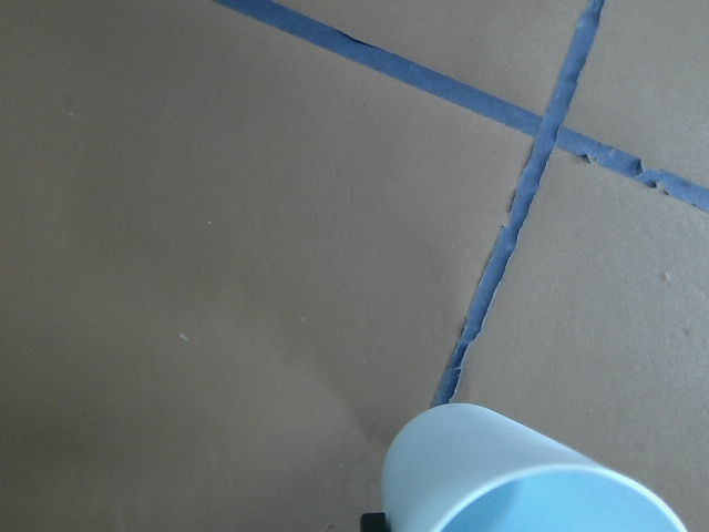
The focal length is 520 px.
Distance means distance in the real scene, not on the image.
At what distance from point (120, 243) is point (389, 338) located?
0.409 feet

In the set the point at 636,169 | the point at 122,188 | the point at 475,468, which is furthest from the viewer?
the point at 636,169

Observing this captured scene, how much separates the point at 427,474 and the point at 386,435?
66 millimetres

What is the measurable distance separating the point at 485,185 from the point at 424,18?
0.257 feet

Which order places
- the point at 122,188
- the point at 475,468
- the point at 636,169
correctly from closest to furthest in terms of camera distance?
the point at 475,468 < the point at 122,188 < the point at 636,169

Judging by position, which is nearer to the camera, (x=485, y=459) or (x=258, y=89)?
(x=485, y=459)

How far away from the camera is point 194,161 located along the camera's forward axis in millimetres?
222

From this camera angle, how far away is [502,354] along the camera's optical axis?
24.0cm

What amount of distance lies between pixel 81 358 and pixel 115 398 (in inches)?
0.89

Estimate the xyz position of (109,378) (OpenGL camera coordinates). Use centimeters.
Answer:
(-10.7, -4.8, -22.4)

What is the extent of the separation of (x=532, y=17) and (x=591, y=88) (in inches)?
1.65

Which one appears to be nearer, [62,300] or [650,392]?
[62,300]

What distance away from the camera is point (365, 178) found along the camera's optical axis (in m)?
0.229

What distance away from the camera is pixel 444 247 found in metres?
0.234

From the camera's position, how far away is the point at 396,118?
0.229 metres

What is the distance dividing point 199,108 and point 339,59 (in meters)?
0.064

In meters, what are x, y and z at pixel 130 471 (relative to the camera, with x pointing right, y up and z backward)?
(-0.099, -0.090, -0.227)

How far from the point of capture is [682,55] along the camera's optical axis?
24.0 cm

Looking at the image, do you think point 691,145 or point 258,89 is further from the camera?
point 691,145

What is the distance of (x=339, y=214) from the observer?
229mm

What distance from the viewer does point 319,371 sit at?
9.16 inches

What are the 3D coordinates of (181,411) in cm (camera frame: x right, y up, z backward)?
(-7.7, -6.3, -22.8)

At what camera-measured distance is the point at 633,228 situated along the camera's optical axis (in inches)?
9.55
